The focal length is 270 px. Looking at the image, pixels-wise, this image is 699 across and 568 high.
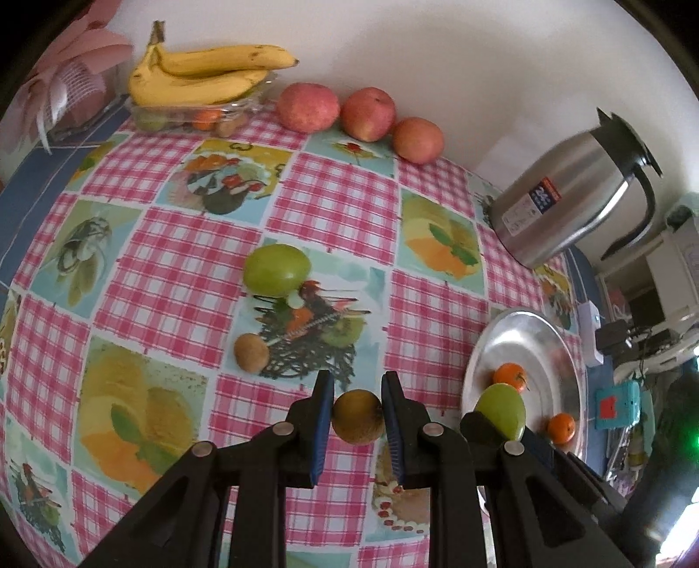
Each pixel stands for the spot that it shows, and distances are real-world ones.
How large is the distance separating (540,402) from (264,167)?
41.8 centimetres

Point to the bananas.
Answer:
[205, 78]

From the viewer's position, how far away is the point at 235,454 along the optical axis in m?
0.068

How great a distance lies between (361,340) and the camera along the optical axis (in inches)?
8.42

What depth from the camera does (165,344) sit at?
161 millimetres

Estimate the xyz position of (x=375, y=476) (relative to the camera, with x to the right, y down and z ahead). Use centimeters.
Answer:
(1.7, 12.9, 17.7)

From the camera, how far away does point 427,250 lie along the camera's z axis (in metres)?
0.270

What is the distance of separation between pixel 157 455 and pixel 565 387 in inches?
17.27

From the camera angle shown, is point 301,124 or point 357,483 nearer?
point 357,483

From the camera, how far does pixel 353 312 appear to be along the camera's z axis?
0.220 m

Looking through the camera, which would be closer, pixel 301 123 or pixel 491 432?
pixel 491 432

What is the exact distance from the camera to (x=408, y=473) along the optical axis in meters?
0.064

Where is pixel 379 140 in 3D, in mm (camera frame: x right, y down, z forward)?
(37, -241, 333)

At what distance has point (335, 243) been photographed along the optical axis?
237mm

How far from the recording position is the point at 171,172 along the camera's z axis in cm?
20.5

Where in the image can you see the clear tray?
[196, 116]

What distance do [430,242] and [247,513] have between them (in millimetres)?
280

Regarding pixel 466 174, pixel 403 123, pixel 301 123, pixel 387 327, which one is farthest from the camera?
pixel 466 174

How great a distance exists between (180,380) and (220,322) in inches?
2.12
